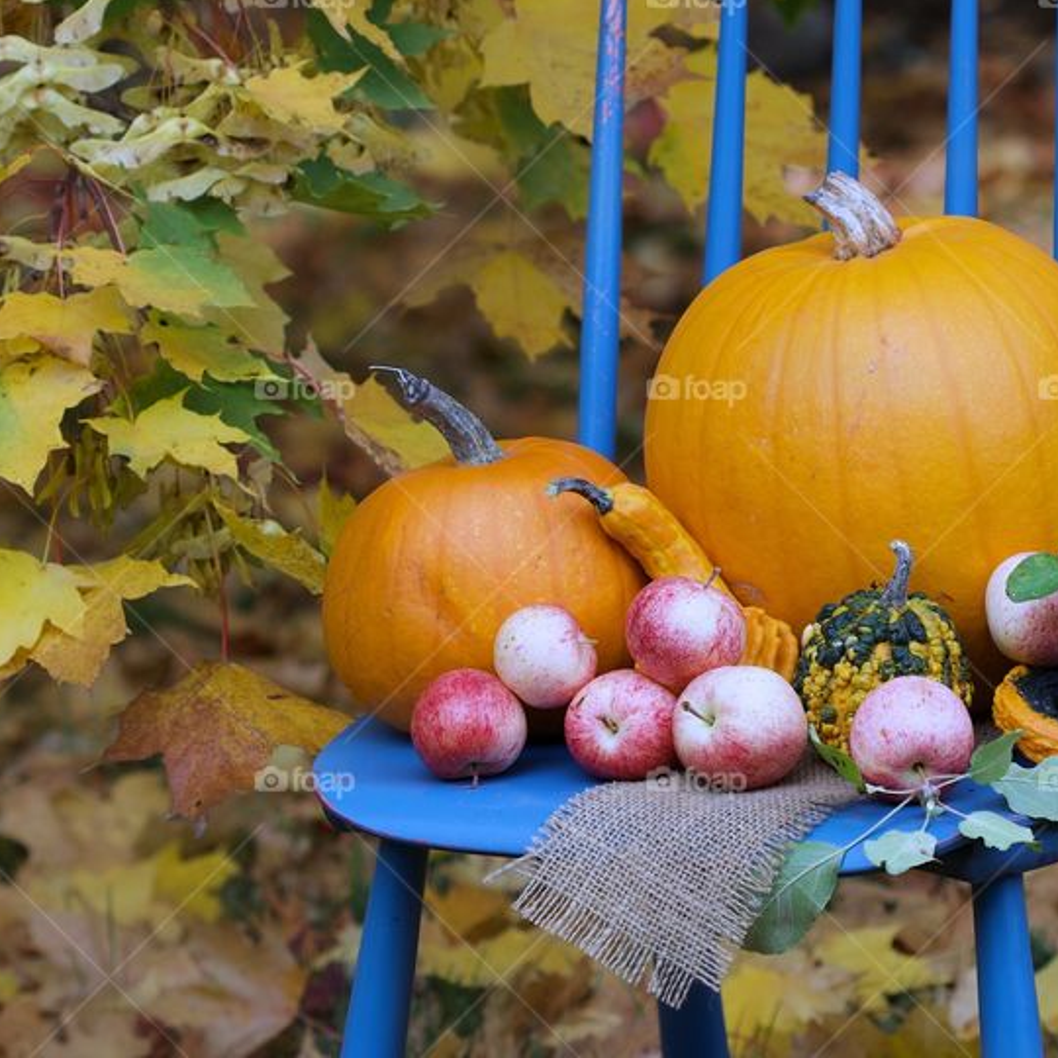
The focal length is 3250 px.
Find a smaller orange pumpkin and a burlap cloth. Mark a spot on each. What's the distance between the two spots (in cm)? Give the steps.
Smaller orange pumpkin: pixel (465, 559), depth ≈ 151.3 cm
Burlap cloth: pixel (669, 872), depth ≈ 135.4 cm
Gap in the image plane ≈ 15.6 cm
Depth gap = 151.3 - 135.4 = 15.9 cm
Total distance = √(gap in the image plane² + depth gap²) = √(15.6² + 15.9²) = 22.3 cm
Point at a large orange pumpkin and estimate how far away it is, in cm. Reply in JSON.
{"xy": [892, 414], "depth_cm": 151.1}
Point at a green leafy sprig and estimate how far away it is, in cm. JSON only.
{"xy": [919, 845], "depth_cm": 132.7}
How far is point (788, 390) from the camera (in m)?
1.525
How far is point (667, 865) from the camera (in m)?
1.356
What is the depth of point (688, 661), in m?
1.458
